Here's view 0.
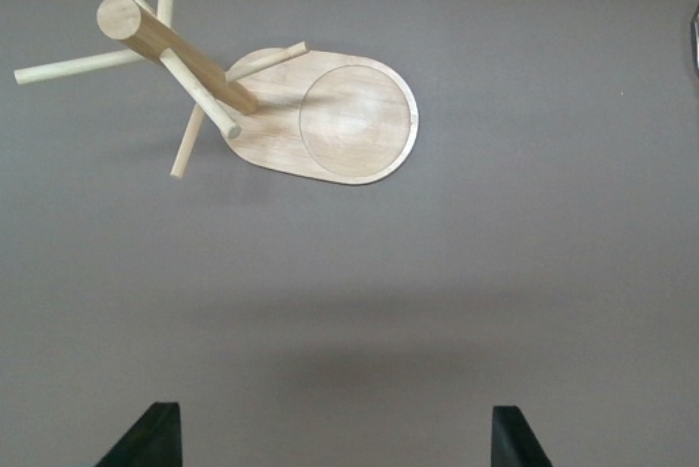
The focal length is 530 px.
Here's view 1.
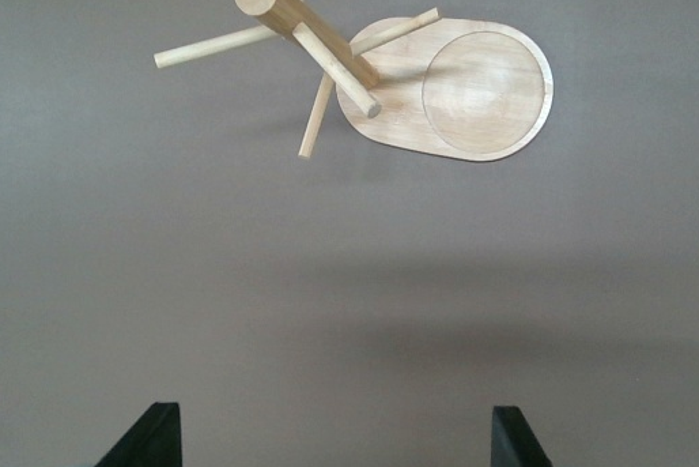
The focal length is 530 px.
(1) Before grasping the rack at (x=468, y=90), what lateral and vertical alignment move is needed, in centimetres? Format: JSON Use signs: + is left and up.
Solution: {"left_cm": -10.6, "up_cm": 15.4}
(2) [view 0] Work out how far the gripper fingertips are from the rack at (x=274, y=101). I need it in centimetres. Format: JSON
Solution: {"result_cm": 44.8}
